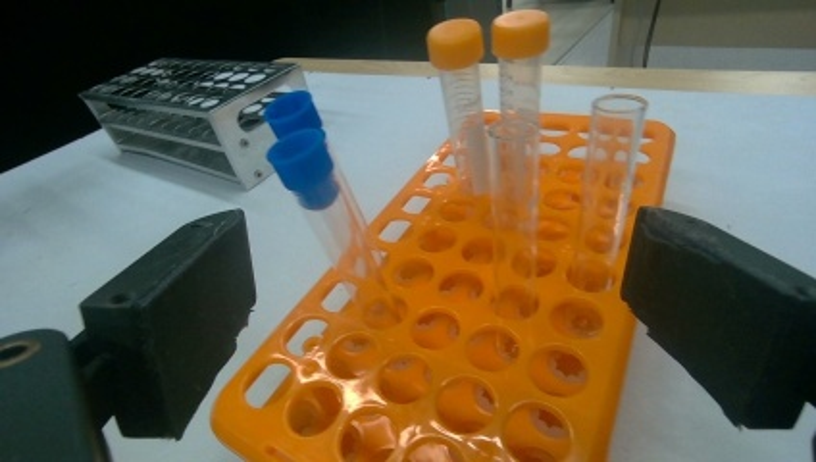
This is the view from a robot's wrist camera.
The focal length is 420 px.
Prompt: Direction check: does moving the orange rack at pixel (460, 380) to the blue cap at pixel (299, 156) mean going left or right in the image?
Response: Left.

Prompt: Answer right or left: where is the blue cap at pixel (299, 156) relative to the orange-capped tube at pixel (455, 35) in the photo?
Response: Left.

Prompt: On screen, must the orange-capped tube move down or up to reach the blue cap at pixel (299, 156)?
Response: Down.

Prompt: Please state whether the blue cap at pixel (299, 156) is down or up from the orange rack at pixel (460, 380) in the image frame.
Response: Up.

